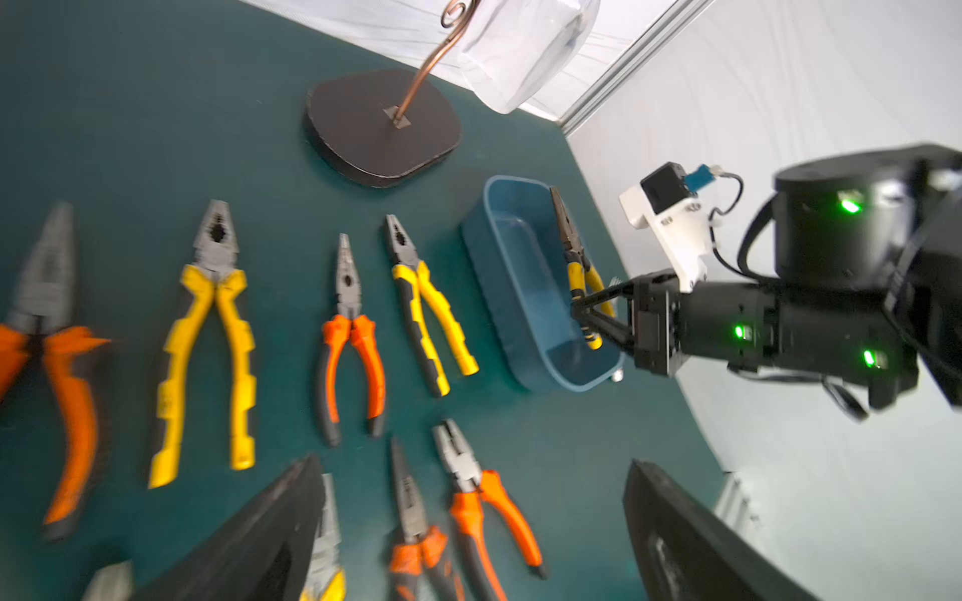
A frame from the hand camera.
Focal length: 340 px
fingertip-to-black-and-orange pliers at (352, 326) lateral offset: Left 10.1 centimetres.
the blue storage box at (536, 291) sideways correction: Right 8.3 centimetres.
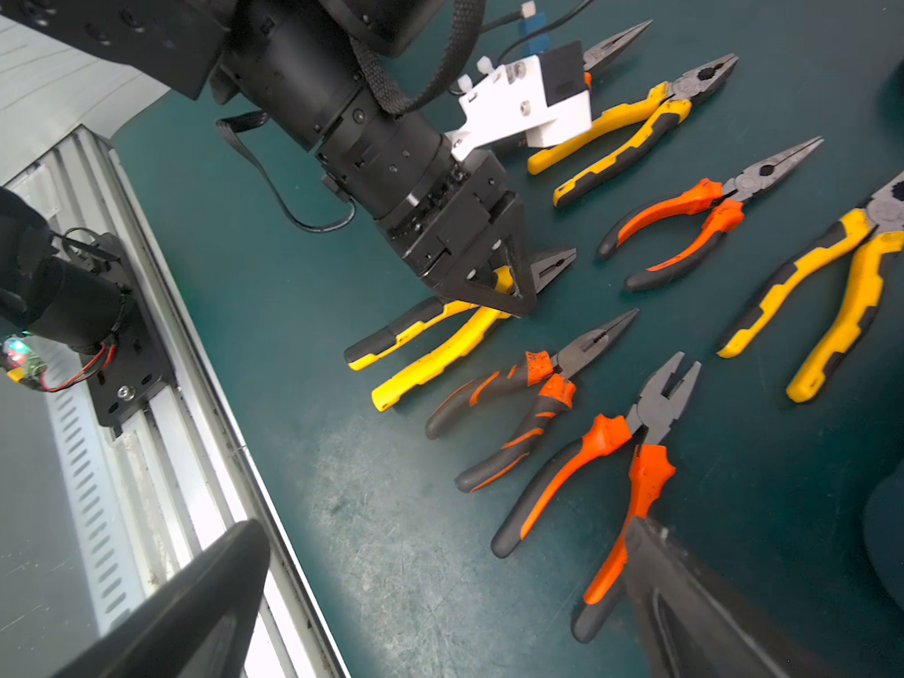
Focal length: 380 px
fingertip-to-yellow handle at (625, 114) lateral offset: Right 14.9 centimetres.
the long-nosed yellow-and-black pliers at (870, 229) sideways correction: Right 27.2 centimetres.
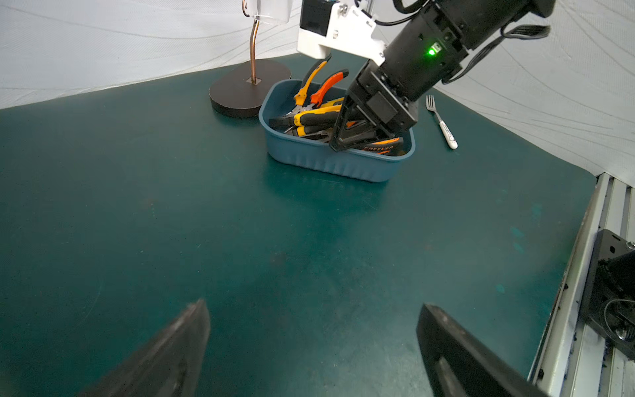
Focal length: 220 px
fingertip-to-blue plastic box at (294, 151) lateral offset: Left 2.9 centimetres.
